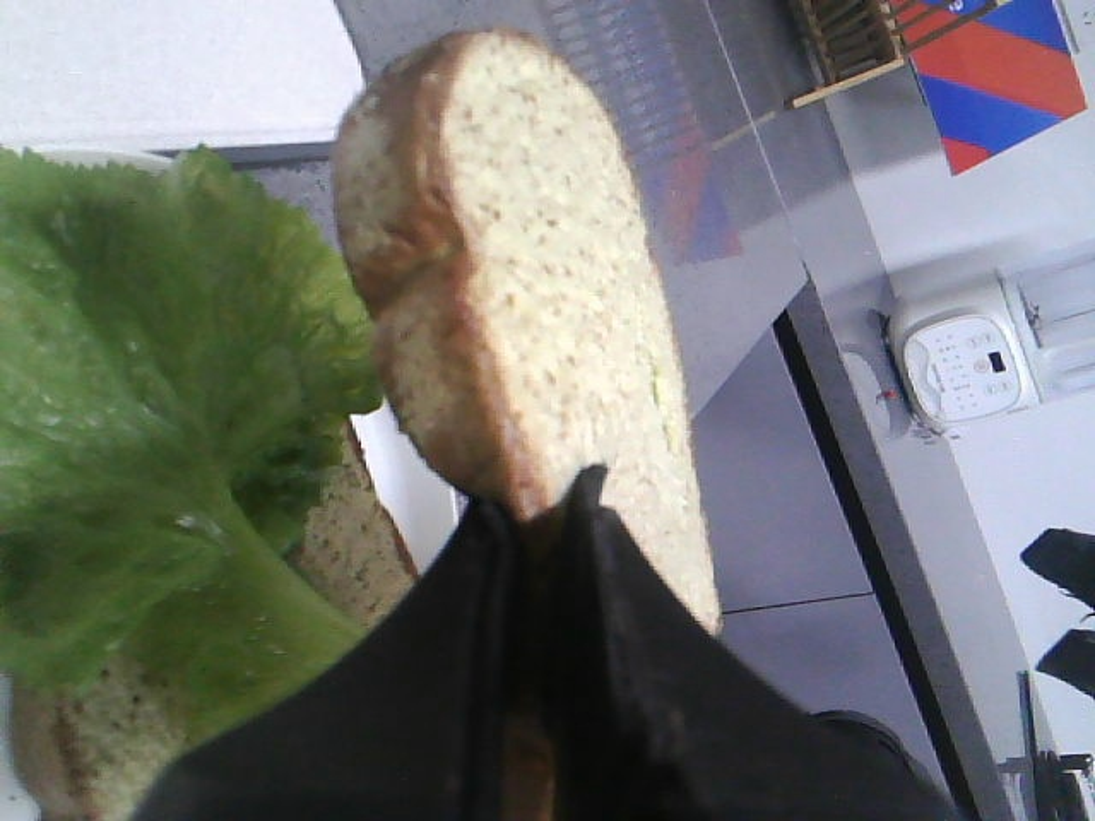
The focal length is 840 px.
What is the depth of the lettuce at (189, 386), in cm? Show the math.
Actual size ≈ 13.2 cm
Edge pixels: (189, 153), (189, 719)
Apparent size = 719 - 153 = 566 px
Distance = focal length × actual size / apparent size = 840 × 13.2 / 566 = 19.6 cm
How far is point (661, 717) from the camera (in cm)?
6.8
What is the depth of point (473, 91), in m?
0.116
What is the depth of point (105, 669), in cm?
17.4
